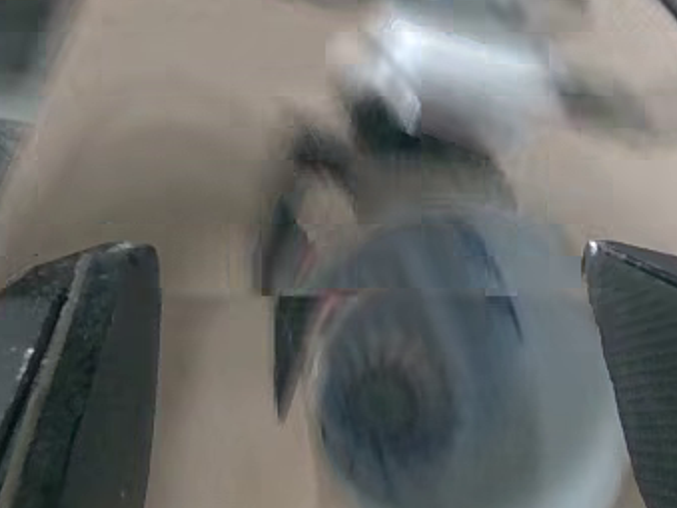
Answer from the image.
(1) What's the range from the camera to the spot at pixel (68, 279), in cm? Use a full sentence.
Solution: The spot at pixel (68, 279) lies at roughly 7.9 cm from the camera.
(2) How far would I have to move to get from the spot at pixel (666, 317) to the spot at pixel (78, 391) in a straight line, in cm? Use a full sentence.
Solution: In the real scene, the spot at pixel (666, 317) and the spot at pixel (78, 391) are separated by 6.1 cm, point to point.
(3) How far apart are the spot at pixel (70, 299) and the spot at pixel (54, 385) in real space, point to point, in cm? Use a full sentence.
Solution: The vector from the spot at pixel (70, 299) to the spot at pixel (54, 385) has a length of 1.2 cm.
(4) How far apart are the spot at pixel (44, 451) and the spot at pixel (68, 279) in real space, point to point, in cm? Use a full sentence.
Solution: In the real scene, the spot at pixel (44, 451) and the spot at pixel (68, 279) are separated by 2.2 cm, point to point.
(5) I want the one farther from the camera, the spot at pixel (54, 385) or the spot at pixel (668, 497). Use a full sentence.
Solution: From the camera's viewpoint, the farther of the spot at pixel (54, 385) and the spot at pixel (668, 497) is the spot at pixel (668, 497).
(6) What's the range from the camera to the spot at pixel (70, 299), in cm? Use a full sentence.
Solution: In this image, the depth of the spot at pixel (70, 299) is roughly 7.5 cm.
(7) Tell me which of the spot at pixel (666, 317) and the spot at pixel (44, 451) is more distant from the lens. Use a full sentence.
Solution: Between the spot at pixel (666, 317) and the spot at pixel (44, 451), the object deeper in the scene is the spot at pixel (666, 317).
